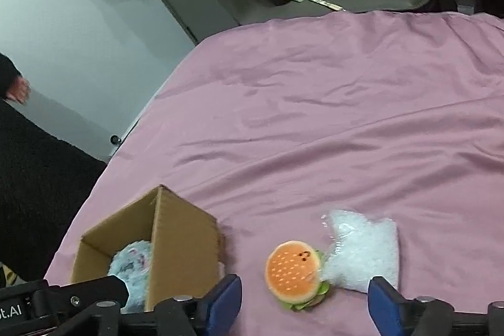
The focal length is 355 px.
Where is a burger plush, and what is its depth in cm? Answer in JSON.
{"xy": [295, 275], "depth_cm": 27.9}
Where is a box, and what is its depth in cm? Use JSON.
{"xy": [180, 254], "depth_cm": 28.6}
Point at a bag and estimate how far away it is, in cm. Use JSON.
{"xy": [364, 252], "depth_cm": 26.3}
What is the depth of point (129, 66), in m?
1.423
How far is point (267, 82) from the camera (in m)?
0.499
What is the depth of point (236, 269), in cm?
34.3
